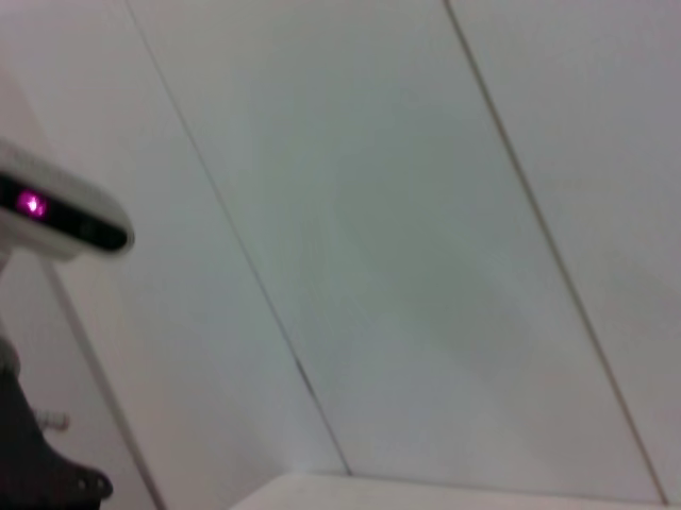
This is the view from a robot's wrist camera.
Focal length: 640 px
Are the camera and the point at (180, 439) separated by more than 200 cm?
No.
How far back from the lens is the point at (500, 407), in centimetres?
Approximately 53.3 cm.
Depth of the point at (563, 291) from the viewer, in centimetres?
It's 45.5 cm away.
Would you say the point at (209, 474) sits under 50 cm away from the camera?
No.
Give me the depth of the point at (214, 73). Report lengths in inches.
About 25.7 in.
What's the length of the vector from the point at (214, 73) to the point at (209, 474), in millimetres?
Around 652 mm, point to point.
